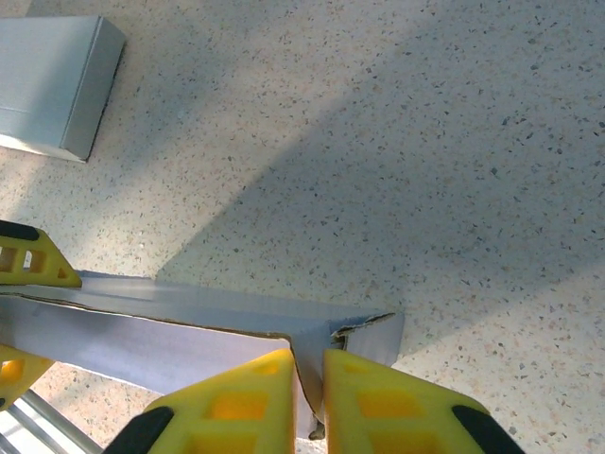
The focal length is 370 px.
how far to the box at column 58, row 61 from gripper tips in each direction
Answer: 0.240 metres to the left, 0.063 metres up, 0.320 metres forward.
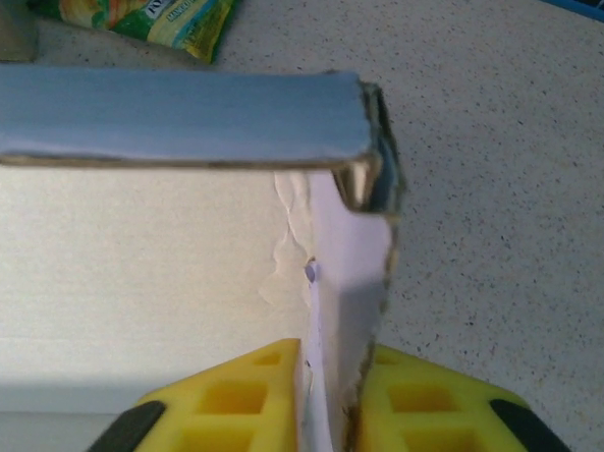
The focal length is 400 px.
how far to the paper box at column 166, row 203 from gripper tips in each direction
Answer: 0.050 metres to the left, 0.018 metres up, 0.047 metres forward.
